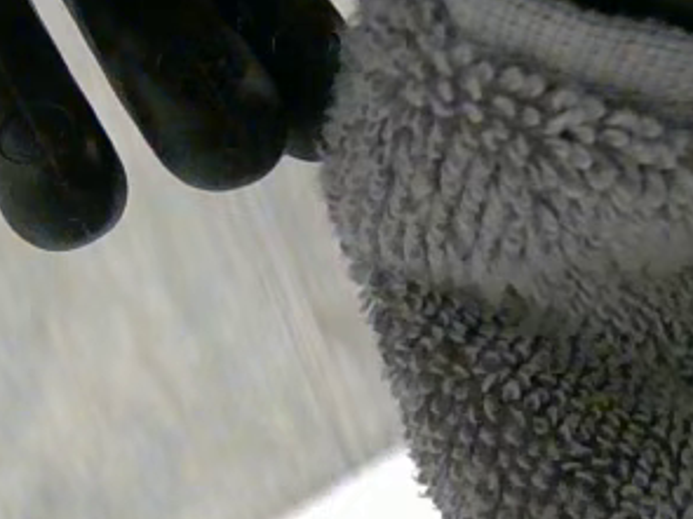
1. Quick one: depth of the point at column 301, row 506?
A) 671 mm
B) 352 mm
A) 671 mm
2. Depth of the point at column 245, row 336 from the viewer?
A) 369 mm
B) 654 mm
B) 654 mm
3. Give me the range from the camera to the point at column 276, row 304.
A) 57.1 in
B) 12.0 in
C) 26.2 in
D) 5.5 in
C) 26.2 in
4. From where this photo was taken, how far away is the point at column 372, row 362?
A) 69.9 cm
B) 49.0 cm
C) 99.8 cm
A) 69.9 cm
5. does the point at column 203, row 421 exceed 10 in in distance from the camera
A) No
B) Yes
B) Yes
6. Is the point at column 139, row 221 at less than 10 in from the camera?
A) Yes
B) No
B) No
